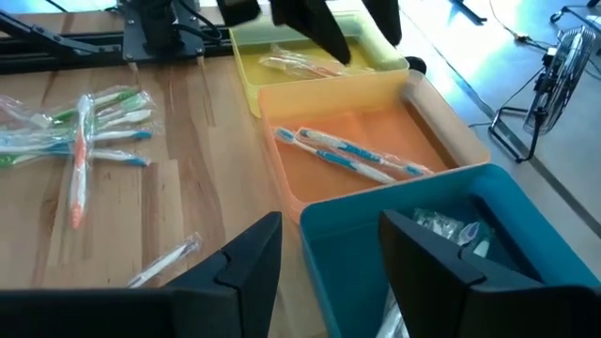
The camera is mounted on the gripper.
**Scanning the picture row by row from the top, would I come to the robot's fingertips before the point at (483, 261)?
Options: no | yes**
yes

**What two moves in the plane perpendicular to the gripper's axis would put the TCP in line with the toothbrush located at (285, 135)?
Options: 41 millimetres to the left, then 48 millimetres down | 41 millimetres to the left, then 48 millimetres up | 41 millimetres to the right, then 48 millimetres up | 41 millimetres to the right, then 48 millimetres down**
41 millimetres to the left, then 48 millimetres down

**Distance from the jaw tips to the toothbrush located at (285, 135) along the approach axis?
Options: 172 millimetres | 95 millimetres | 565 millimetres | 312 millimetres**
312 millimetres

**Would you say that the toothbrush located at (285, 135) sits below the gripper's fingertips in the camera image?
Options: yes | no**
no

